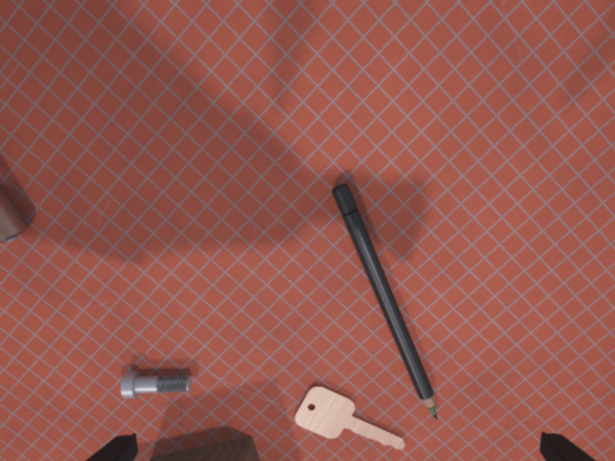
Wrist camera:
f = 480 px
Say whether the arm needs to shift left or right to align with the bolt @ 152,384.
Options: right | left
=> left
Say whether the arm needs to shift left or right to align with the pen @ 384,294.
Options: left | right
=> right
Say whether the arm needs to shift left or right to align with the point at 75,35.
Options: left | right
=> left
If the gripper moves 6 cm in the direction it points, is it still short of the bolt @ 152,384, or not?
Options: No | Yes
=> Yes
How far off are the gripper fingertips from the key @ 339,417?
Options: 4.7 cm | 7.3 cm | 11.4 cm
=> 11.4 cm
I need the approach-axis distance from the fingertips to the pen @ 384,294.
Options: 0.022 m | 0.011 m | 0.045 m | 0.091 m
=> 0.091 m
